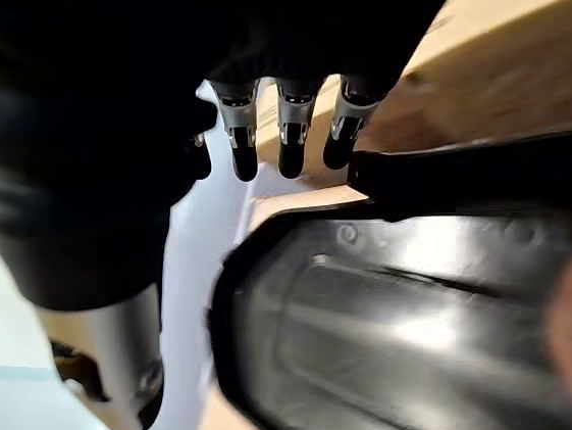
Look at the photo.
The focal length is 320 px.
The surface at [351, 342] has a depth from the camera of 6.4 in.
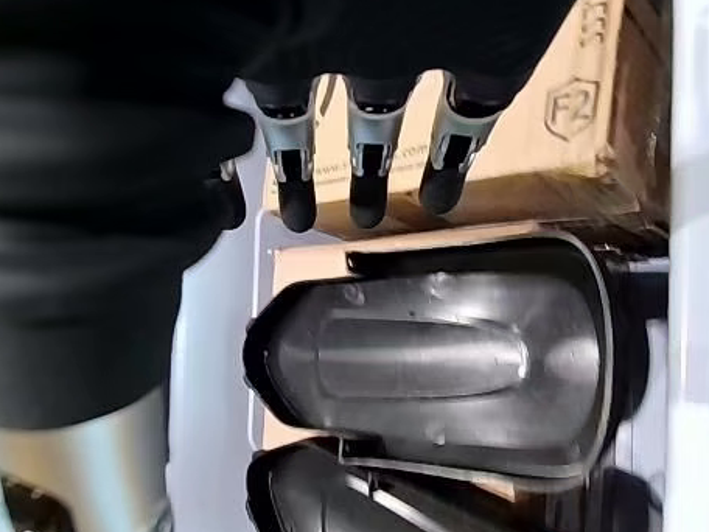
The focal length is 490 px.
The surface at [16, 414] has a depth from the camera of 2.4 in.
